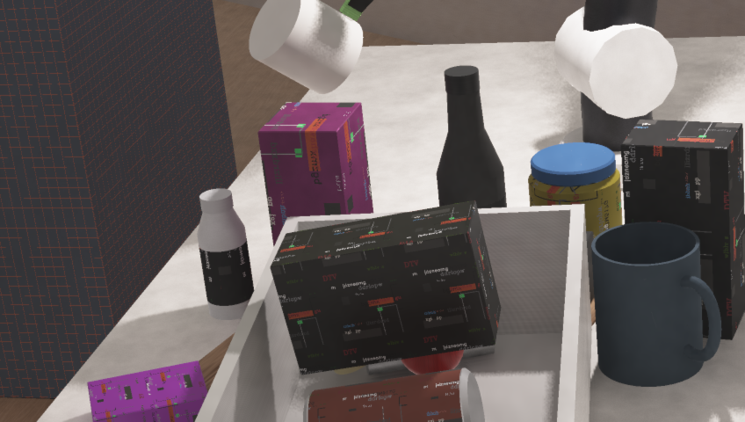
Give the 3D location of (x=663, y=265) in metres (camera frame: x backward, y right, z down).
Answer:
(-1.338, 0.233, 0.044)

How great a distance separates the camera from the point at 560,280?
145.3 centimetres

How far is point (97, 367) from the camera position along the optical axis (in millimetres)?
1517

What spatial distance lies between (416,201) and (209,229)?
32.2 centimetres

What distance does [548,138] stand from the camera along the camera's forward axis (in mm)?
1938

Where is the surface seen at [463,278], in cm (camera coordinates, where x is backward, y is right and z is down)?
(-125.3, 6.8, 5.0)

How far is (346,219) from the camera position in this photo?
1458mm

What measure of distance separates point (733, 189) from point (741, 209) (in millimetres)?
47

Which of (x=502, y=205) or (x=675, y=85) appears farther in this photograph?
(x=675, y=85)

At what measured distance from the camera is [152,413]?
1376mm

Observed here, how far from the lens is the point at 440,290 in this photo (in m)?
1.260

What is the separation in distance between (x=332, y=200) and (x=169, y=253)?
1902 millimetres

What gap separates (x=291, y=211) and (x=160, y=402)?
0.752 feet

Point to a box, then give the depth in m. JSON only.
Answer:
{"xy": [387, 288], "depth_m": 1.265}

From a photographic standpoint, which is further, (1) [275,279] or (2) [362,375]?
(2) [362,375]

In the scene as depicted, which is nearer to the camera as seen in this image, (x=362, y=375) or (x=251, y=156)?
(x=362, y=375)

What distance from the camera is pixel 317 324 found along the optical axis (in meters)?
1.285

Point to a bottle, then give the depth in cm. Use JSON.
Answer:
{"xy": [224, 256], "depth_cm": 155.4}

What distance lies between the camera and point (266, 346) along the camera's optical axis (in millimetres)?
1326
